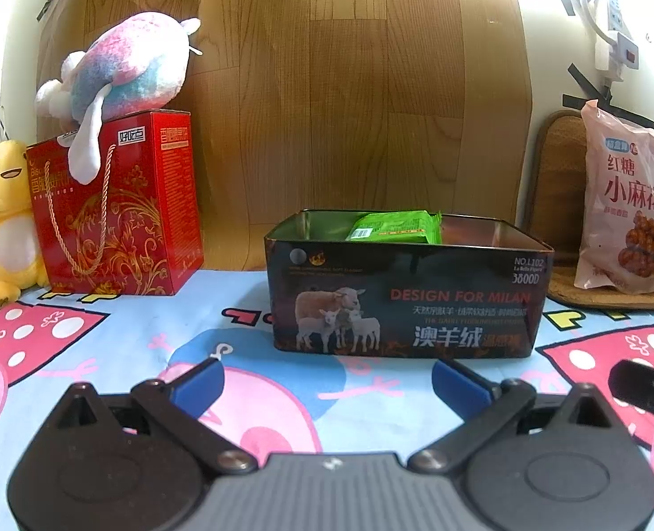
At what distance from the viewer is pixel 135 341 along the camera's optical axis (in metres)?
0.240

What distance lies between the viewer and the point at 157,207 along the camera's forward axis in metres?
0.298

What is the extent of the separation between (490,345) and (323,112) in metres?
0.299

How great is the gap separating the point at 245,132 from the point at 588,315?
0.441 meters

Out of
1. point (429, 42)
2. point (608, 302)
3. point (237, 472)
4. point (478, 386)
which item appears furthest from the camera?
point (429, 42)

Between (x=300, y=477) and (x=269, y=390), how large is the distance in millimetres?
153

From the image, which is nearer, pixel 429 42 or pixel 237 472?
pixel 237 472

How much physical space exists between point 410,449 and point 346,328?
0.315 ft

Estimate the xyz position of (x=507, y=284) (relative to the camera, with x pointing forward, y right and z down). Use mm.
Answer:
(197, 120, 12)

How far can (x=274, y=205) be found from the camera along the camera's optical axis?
1.334 feet

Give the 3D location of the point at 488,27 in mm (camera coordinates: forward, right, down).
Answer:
(284, 190, -289)

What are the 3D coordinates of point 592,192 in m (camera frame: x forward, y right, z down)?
(0.300, 0.323, -0.095)

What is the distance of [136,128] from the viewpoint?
265 millimetres

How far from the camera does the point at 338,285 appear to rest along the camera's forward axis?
0.703 ft

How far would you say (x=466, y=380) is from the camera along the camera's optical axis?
10.1 cm

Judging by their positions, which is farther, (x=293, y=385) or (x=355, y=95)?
(x=355, y=95)

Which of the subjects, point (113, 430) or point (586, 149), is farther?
point (586, 149)

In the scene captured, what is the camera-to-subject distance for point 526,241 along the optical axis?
0.241 meters

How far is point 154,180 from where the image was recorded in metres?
0.287

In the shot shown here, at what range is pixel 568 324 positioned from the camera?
253 millimetres

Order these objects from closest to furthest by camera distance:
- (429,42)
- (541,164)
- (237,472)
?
(237,472) → (429,42) → (541,164)

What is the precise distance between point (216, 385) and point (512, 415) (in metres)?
0.104

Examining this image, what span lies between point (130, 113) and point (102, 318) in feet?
0.668
